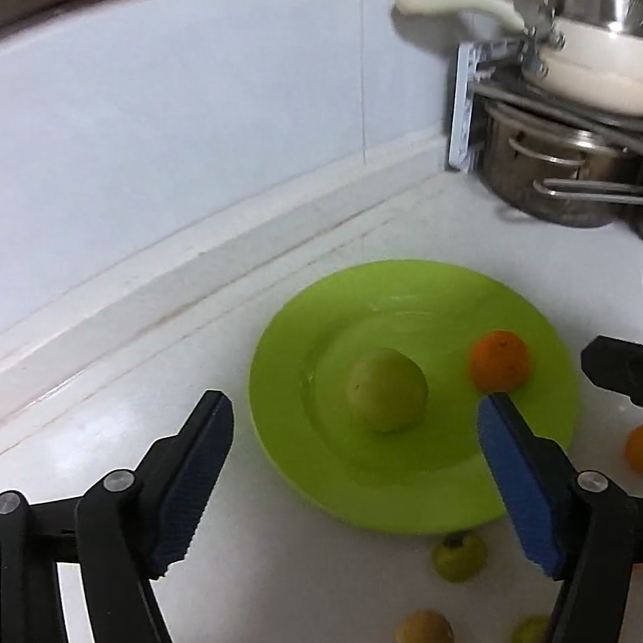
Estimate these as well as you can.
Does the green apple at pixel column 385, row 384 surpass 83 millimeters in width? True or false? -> False
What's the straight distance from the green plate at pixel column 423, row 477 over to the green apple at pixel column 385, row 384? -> Around 0.062 meters
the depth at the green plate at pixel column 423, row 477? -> Around 0.228 meters
